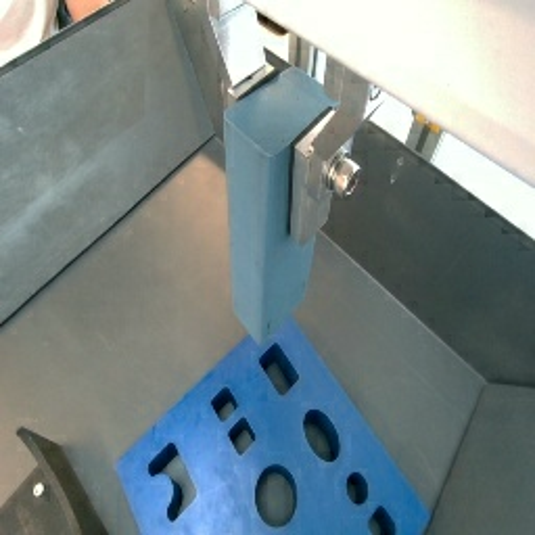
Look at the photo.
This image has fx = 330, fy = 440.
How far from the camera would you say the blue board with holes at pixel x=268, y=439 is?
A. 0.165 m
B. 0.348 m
B. 0.348 m
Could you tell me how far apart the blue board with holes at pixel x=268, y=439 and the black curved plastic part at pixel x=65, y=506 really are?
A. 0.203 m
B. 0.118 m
A. 0.203 m
